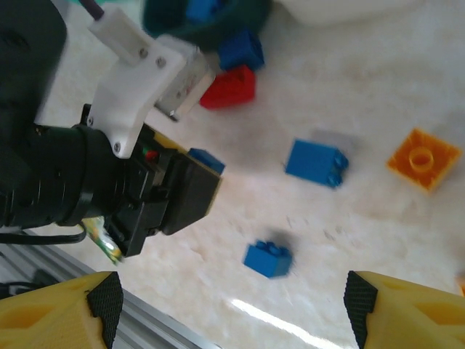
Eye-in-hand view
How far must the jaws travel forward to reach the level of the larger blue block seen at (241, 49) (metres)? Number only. 0.259
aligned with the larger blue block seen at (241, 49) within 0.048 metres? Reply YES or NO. NO
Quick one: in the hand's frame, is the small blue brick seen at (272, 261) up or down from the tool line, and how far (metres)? down 0.095
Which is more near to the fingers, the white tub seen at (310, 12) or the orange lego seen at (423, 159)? orange lego
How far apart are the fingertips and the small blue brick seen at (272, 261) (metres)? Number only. 0.154
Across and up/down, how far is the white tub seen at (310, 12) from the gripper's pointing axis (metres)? right 0.073, up 0.096
